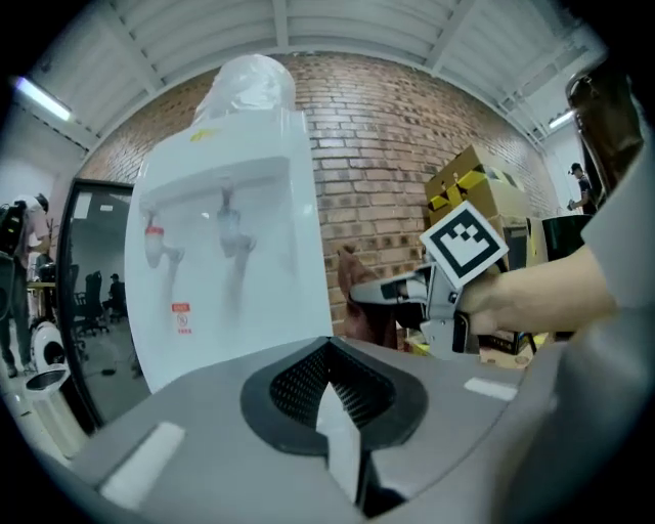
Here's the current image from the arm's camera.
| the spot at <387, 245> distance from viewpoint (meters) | 0.60 |
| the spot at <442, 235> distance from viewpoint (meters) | 0.13 |
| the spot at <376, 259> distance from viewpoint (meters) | 0.59 |
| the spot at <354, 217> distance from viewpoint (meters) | 0.59 |
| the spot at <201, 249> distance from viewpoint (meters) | 0.17 |
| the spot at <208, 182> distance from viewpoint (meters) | 0.17 |
